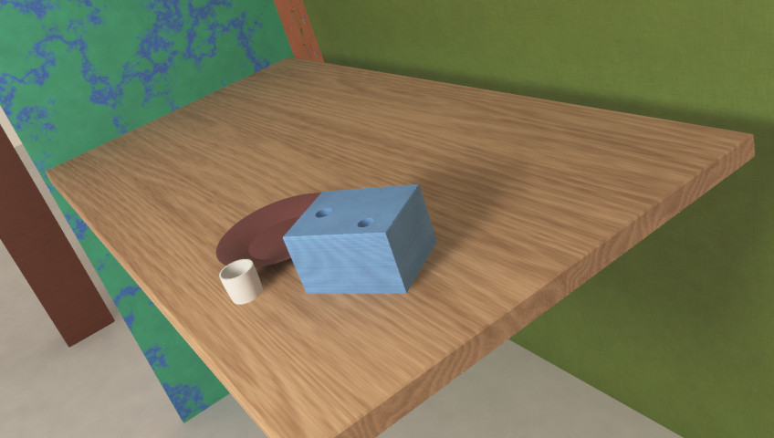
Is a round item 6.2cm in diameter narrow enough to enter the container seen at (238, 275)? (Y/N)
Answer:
N.
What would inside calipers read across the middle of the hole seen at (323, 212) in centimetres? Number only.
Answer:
1.8
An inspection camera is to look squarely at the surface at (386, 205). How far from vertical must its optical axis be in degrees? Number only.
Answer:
0
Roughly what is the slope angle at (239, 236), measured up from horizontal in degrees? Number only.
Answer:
20
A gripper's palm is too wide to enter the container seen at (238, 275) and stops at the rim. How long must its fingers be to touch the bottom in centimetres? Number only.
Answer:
3.0
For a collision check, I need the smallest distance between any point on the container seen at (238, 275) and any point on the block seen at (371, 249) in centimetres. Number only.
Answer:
5.8
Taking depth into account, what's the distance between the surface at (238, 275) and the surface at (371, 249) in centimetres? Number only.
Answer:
19.1
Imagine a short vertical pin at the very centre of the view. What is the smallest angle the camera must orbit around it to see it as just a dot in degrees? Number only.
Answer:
63
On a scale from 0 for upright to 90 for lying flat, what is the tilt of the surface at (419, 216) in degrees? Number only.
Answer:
0
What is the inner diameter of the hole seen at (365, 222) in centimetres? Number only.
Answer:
1.7
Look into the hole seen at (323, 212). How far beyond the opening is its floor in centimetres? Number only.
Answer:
0.7
